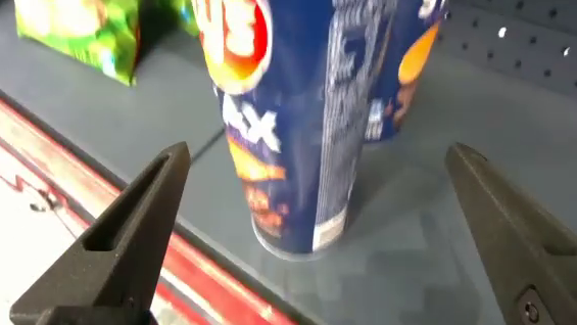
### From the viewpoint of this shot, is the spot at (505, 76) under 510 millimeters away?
yes

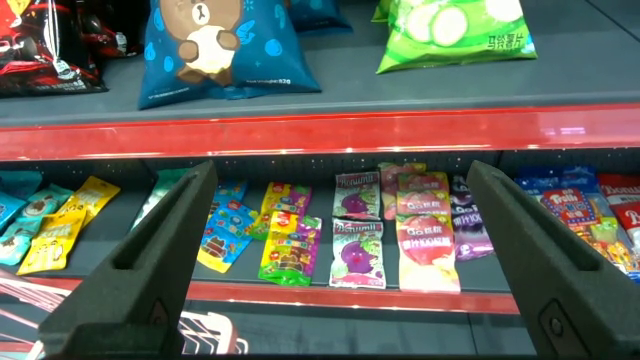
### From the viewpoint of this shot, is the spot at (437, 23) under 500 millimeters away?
yes

